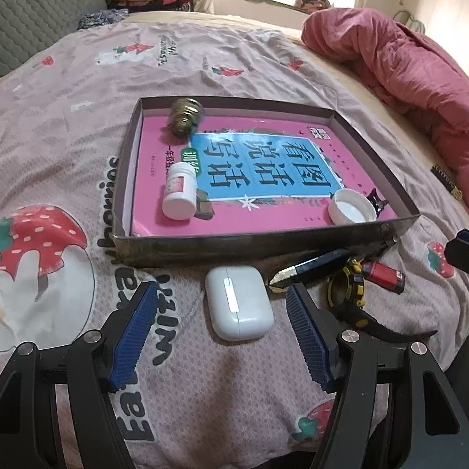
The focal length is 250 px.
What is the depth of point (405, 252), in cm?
22.8
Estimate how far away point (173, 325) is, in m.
0.156
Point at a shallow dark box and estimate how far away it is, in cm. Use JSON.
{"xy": [260, 242], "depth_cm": 18.0}
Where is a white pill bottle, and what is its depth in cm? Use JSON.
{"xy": [180, 196], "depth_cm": 18.6}
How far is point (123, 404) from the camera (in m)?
0.116
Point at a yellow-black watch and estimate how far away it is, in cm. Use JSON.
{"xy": [346, 288], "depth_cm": 17.4}
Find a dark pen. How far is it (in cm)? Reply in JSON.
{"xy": [313, 268], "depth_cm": 18.9}
